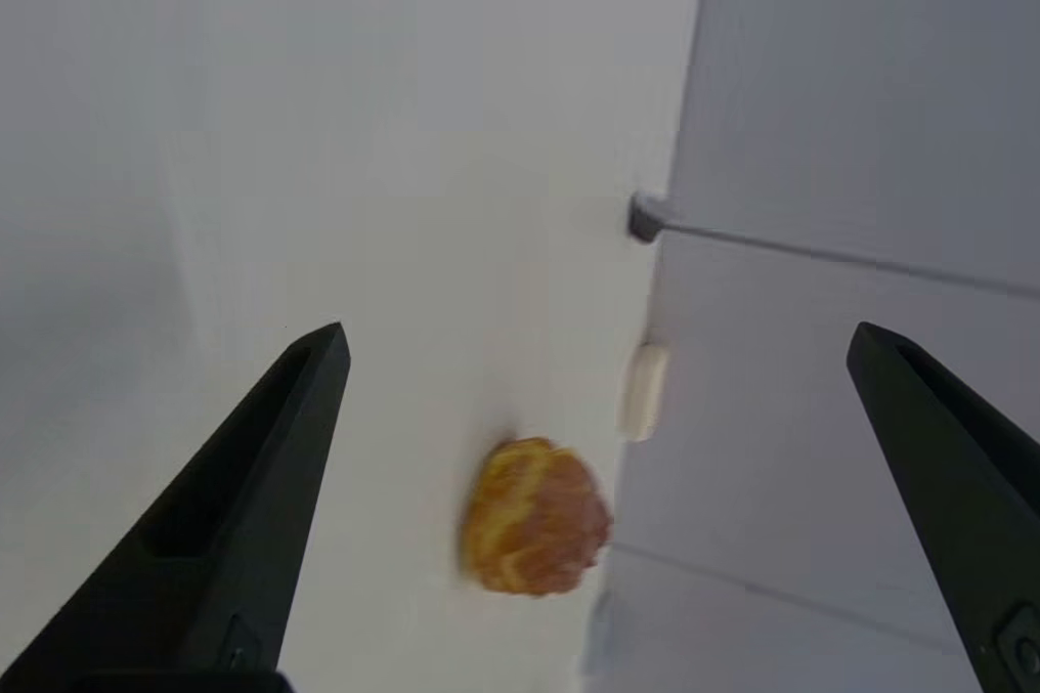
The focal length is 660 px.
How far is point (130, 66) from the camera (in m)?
0.106
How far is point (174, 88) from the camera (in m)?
0.112
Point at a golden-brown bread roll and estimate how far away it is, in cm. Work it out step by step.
Pixel: (535, 517)
Opposite edges: (510, 594), (562, 447)
Size in the image = √((562 - 510)² + (594 - 447)²) = 156 px
Real size ≈ 6.9 cm
Depth = focal length · real size / size in the image = 660 · 6.9 / 156 = 29.2 cm
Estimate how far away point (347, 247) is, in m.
0.160
